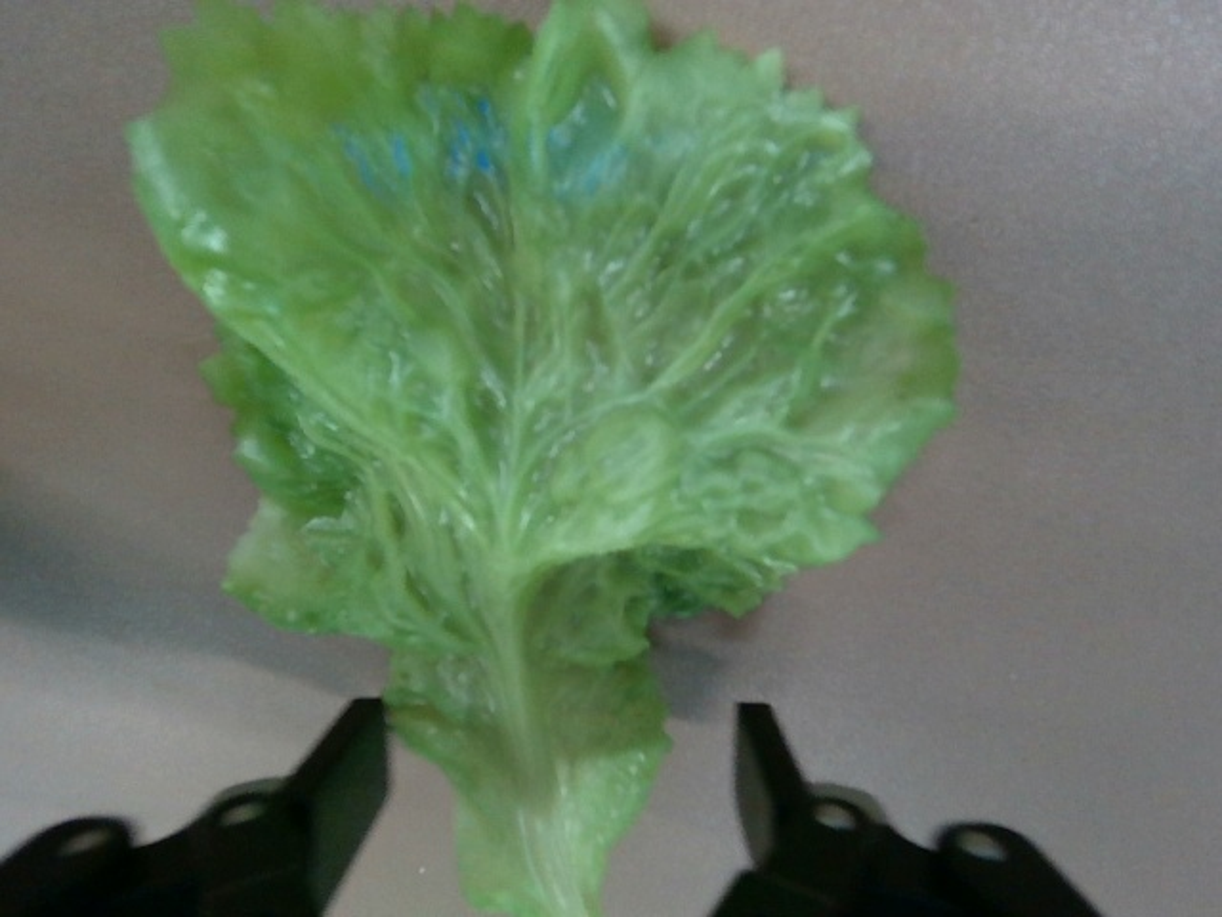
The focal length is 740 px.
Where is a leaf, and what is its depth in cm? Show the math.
Pixel: (535, 421)
Edges: (140, 120), (775, 589)
Size in pixels = sqrt((775 - 140)^2 + (589 - 120)^2) = 789 px
True size: about 11.7 cm
Distance = focal length * true size / size in pixels = 740 * 11.7 / 789 = 11.0 cm
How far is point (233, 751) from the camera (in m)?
0.19
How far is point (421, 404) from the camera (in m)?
0.10
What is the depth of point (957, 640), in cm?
14.9
